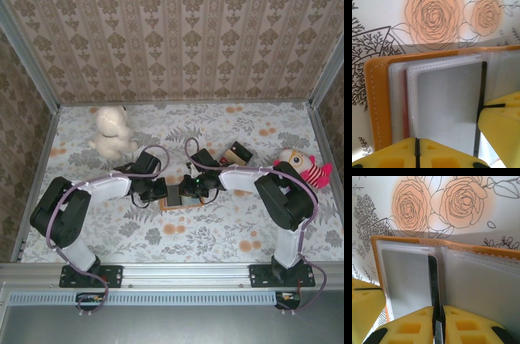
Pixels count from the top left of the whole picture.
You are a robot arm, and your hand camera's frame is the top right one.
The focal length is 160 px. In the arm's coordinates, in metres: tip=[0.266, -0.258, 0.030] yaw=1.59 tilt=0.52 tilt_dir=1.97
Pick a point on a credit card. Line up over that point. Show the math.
Credit card: pixel (405, 106)
Going straight down, the gripper lands at: (412, 140)
Error right in the picture ≈ -0.005 m
Error up in the picture ≈ 0.022 m
Picture right, in the arm's axes = (cos(yaw), sin(yaw)) = (cos(1.59), sin(1.59)) = (-0.019, 1.000)
Picture up, in the arm's axes = (-sin(yaw), cos(yaw)) = (-1.000, -0.019)
Move = error right × picture right + error up × picture up = -0.005 × (-0.019, 1.000) + 0.022 × (-1.000, -0.019) = (-0.022, -0.005) m
Goal = tip + move = (0.266, -0.258) + (-0.022, -0.005) = (0.244, -0.263) m
Length of the move = √((-0.022)² + (-0.005)²) = 0.023 m
Already lined up (within 0.02 m)? 0.023 ≥ 0.02, so no
